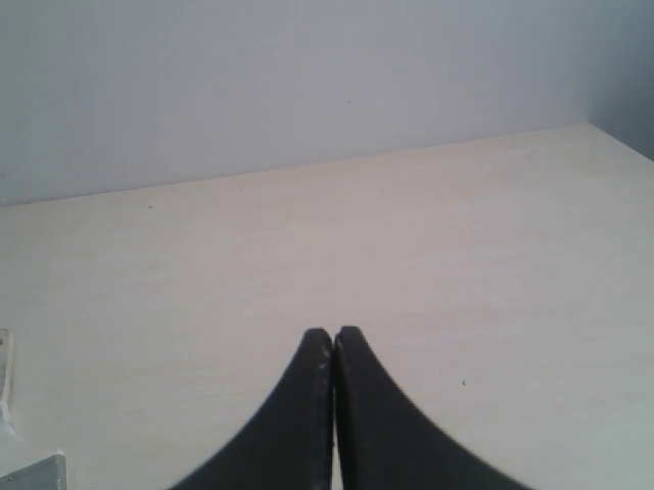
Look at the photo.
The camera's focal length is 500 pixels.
Is the separation between the surface at (586, 99) and the camera under 40 inches? Return a boolean. true
Guess how far the surface at (359, 211) is from the lens. No need to be exact. Don't use digits. twenty-three inches
The surface at (218, 432) — depth? No need to be exact. Don't use digits. fourteen inches
What margin of depth does the surface at (38, 204) have over the surface at (117, 241)? No need to be exact. Don't use digits. three inches
Is it the case that the surface at (598, 110) lies farther from the camera than the surface at (581, 188)? Return a boolean. true
What is the Euclidean distance between the surface at (117, 241) and the surface at (598, 110)? No need to be exact. Don't use digits. twenty-six inches
What's the 3D distance the surface at (38, 204) to the surface at (218, 432)? No need to be exact. Don't use digits. eighteen inches
